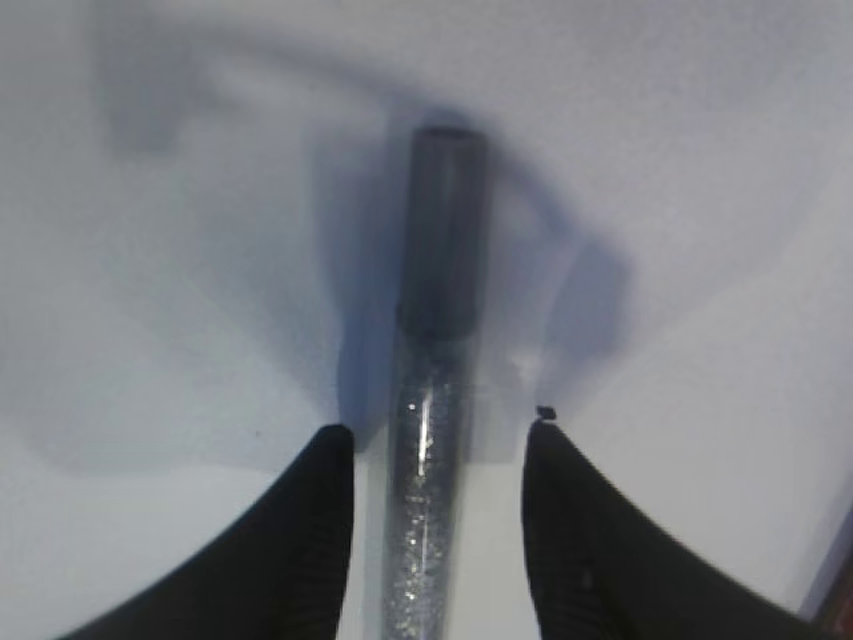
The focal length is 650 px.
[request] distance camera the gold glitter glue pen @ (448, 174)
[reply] 0.098 meters
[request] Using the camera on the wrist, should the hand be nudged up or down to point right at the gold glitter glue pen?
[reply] up
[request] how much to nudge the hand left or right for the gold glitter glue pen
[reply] right by 0.001 meters
